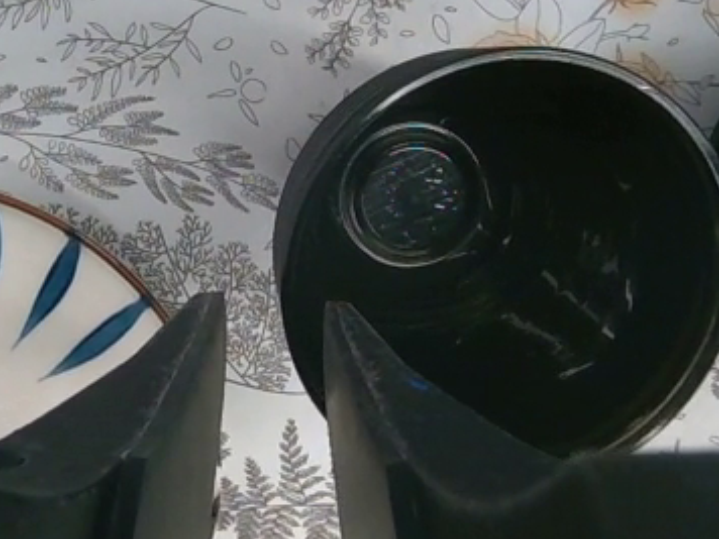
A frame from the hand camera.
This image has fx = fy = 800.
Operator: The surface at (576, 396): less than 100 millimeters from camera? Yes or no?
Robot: no
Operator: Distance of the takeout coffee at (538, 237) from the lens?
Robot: around 216 millimeters
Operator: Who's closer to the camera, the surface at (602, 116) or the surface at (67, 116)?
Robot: the surface at (602, 116)
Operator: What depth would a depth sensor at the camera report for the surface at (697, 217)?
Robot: around 162 millimeters
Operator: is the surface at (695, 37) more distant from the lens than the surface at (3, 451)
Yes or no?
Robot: yes
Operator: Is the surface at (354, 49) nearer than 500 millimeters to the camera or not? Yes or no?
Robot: yes
